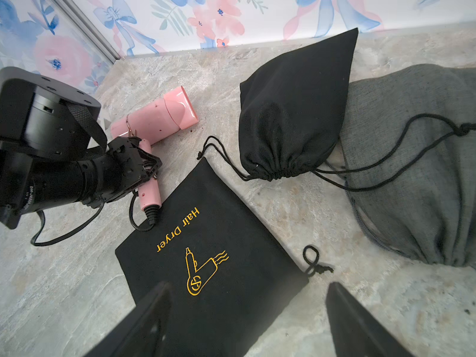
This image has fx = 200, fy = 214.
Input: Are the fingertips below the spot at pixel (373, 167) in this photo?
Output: yes
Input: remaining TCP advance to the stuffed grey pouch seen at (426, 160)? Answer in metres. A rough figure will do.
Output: roughly 0.14 m
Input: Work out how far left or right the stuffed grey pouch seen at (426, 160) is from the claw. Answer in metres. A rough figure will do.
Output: 0.19 m to the right
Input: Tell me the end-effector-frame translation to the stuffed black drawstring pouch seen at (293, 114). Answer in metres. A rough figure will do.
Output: 0.05 m to the right / 0.04 m up / 0.21 m forward
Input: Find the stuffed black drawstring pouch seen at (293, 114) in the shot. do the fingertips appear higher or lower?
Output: lower
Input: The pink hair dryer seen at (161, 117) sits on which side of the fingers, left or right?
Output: left
